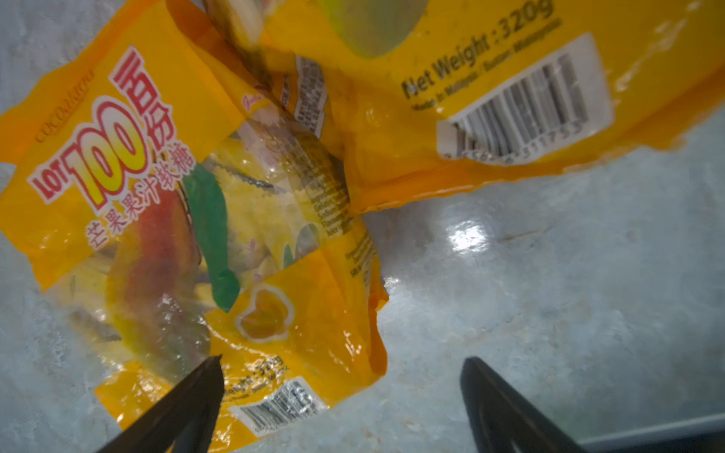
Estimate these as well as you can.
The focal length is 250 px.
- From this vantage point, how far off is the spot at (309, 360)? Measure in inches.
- 3.8in
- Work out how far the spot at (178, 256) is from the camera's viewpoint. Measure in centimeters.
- 10.4cm
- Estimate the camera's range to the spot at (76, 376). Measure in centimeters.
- 20.0cm
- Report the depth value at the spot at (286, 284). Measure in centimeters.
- 9.3cm
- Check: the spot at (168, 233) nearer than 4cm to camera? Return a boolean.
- False
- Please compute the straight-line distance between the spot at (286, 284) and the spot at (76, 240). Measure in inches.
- 4.1in
